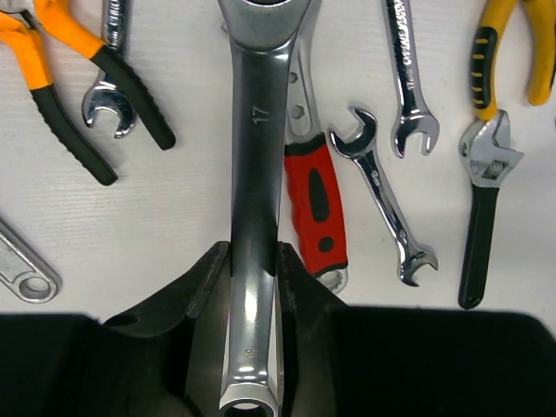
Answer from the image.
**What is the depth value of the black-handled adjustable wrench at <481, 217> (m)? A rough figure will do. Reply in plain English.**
The depth is 0.30 m.

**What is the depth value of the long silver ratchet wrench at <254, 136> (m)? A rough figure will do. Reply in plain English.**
The depth is 0.12 m.

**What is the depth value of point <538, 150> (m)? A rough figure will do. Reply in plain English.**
The depth is 0.30 m.

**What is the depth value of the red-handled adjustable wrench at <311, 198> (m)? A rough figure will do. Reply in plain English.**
The depth is 0.24 m.

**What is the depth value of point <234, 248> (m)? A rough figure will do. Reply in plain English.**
The depth is 0.14 m.

